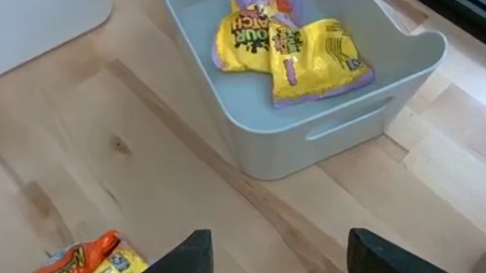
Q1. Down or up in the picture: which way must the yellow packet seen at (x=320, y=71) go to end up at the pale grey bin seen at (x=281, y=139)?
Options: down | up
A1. down

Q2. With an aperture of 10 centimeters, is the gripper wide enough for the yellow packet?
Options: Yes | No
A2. Yes

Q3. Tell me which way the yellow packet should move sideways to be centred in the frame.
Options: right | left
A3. left

